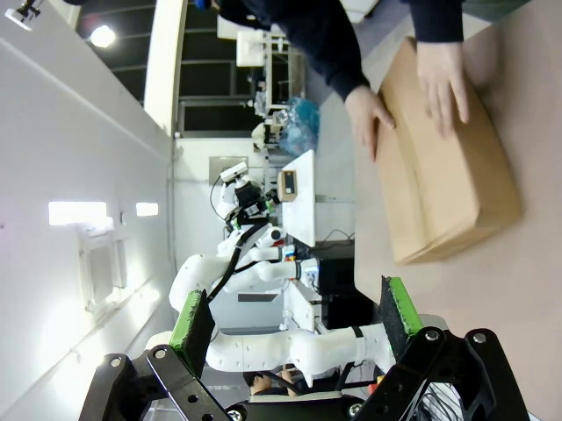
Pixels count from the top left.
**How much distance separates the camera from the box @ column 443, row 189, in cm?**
Looks like 42.2cm.

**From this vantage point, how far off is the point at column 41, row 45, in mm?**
I'd estimate 1372mm.

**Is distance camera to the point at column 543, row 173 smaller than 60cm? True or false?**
True.

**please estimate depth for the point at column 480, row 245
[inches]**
I'd estimate 18.5in.

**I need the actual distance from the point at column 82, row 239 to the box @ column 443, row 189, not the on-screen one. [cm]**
It's about 260.5cm.

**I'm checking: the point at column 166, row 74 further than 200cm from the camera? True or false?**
True.

